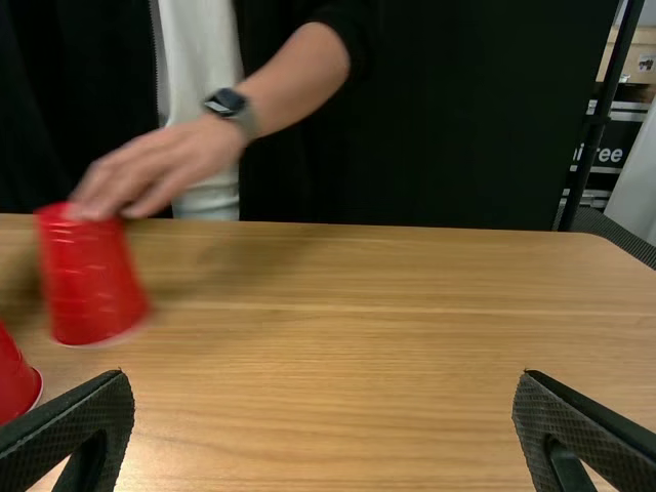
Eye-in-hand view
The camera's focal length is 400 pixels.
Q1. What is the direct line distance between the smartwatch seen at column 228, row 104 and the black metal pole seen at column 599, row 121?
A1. 1.026m

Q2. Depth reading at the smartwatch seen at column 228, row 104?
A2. 0.422m

